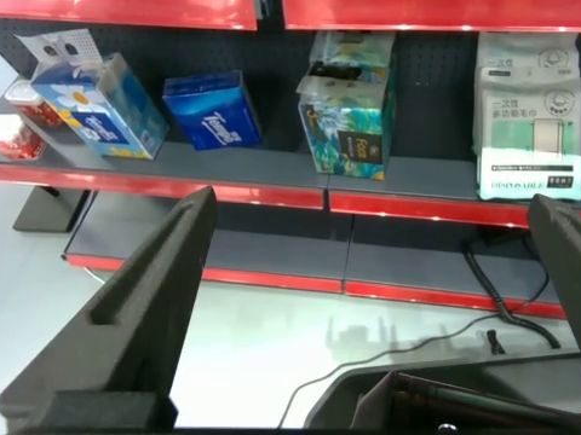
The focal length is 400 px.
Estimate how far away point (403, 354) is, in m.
1.108
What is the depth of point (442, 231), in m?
1.099
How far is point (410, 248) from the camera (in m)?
1.090
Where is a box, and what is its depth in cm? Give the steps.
Position in the image: (207, 100)
Endpoints: (175, 116), (252, 107)
Span in pixels = √((252 − 175)² + (116 − 107)²) = 78 px
True span ≈ 14.6 cm
Depth = focal length × true span / span in pixels = 400 × 14.6 / 78 = 74.9 cm
